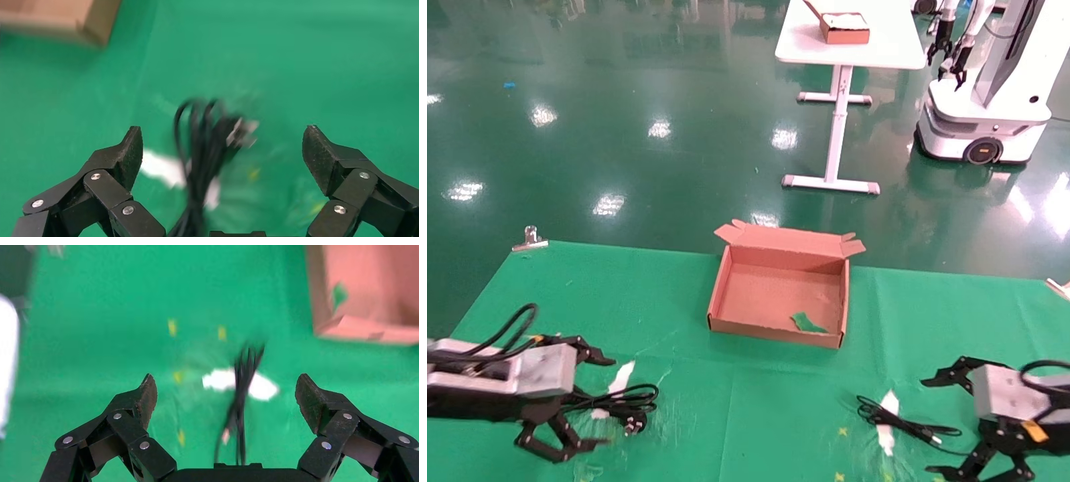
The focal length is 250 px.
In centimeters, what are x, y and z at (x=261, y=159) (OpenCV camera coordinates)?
(6.1, 4.7, 29.0)

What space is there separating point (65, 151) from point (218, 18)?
0.278 metres

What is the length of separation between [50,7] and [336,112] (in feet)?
1.453

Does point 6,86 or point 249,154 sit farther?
point 6,86

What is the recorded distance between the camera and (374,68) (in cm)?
28.5

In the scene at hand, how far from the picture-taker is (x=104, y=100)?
34.6 centimetres

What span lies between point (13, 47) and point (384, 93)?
20.94 inches

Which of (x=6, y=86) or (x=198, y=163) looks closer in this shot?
(x=198, y=163)

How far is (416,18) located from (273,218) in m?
0.282

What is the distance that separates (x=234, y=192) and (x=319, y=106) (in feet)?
0.456

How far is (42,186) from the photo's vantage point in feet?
1.106

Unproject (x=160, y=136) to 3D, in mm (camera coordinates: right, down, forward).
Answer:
(-62, 24, 319)

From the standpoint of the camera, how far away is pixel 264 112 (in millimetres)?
299

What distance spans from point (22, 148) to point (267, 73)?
0.360 m

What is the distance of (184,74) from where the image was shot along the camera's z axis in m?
0.329

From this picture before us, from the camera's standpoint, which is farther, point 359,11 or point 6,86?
point 6,86

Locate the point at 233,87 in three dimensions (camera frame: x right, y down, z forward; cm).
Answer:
(3.0, -3.9, 31.3)

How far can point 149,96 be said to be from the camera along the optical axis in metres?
0.333

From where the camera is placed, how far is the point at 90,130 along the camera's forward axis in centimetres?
34.0

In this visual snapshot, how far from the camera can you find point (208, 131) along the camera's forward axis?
304mm

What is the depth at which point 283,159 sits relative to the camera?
0.936 feet
